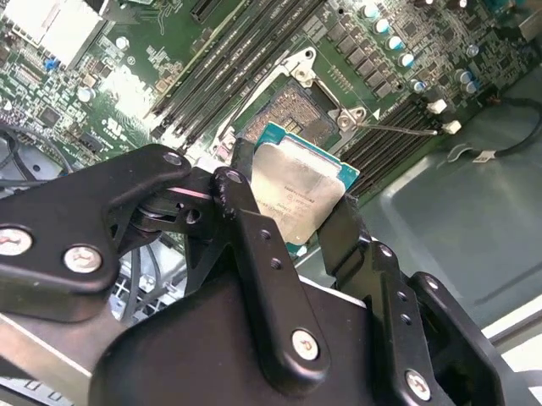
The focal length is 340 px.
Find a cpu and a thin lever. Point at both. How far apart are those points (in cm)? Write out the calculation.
Cpu: at (298, 196), depth ≈ 14.4 cm
Thin lever: at (398, 128), depth ≈ 25.1 cm
Gap in the image plane ≈ 9.9 cm
Depth gap = 25.1 − 14.4 = 10.7 cm
Distance = √(gap in the image plane² + depth gap²) = √(9.9² + 10.7²) = 14.6 cm
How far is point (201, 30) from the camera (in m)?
0.220
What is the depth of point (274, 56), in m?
0.228
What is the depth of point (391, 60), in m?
0.231
